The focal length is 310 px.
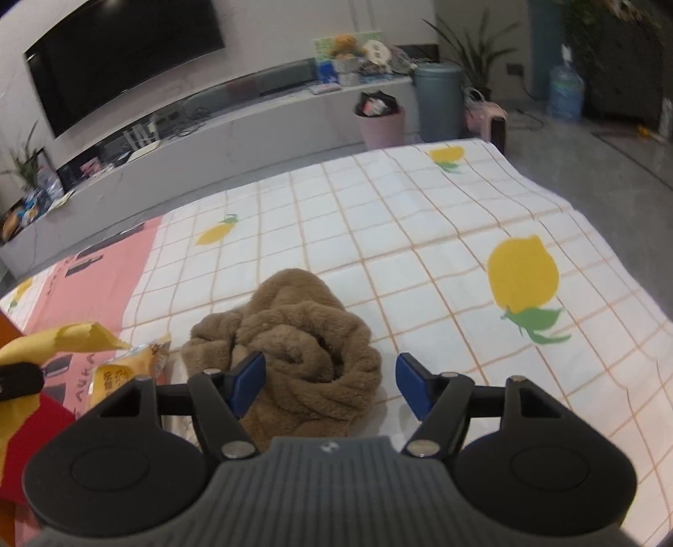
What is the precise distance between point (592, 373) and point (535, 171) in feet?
4.157

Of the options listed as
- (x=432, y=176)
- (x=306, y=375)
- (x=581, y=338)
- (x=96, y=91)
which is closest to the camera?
(x=306, y=375)

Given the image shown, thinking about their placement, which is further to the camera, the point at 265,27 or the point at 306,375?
the point at 265,27

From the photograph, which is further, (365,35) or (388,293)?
(365,35)

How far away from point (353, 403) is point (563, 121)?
2.327 meters

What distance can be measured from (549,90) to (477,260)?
7.768 feet

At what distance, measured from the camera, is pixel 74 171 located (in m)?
1.454

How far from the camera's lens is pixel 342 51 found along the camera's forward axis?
1308 millimetres

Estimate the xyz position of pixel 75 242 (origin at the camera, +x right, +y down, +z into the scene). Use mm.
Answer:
(-1624, -259, 1512)

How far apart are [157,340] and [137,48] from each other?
169.1 centimetres

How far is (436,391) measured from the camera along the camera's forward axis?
9.2cm

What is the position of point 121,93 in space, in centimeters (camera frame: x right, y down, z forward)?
(-111.4, -101.2, 118.1)

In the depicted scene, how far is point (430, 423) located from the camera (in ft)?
0.217

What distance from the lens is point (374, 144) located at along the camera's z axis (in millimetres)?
1210

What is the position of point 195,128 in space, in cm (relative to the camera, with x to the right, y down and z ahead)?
(-69.5, -79.3, 138.3)

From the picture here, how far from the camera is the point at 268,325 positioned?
17.3 centimetres

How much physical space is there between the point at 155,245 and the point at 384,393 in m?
0.349

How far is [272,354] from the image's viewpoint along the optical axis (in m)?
0.158

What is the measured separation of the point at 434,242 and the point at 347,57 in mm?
1504

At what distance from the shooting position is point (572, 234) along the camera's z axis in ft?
0.803

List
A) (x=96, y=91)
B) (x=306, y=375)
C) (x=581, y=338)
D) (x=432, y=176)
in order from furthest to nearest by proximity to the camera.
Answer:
(x=96, y=91)
(x=432, y=176)
(x=581, y=338)
(x=306, y=375)

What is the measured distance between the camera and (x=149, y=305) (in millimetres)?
294

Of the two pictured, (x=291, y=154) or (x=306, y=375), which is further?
(x=291, y=154)
